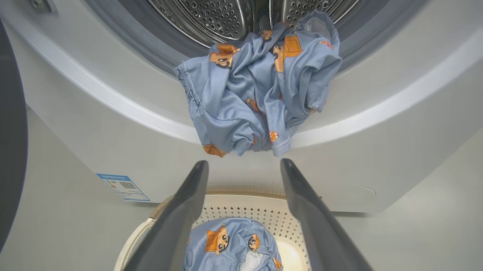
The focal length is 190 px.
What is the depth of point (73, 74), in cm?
19.4
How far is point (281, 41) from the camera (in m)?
0.20
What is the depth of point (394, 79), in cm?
20.0
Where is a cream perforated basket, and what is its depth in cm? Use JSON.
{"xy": [259, 205], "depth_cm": 31.7}
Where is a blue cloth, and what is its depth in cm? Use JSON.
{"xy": [255, 85], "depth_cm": 19.6}
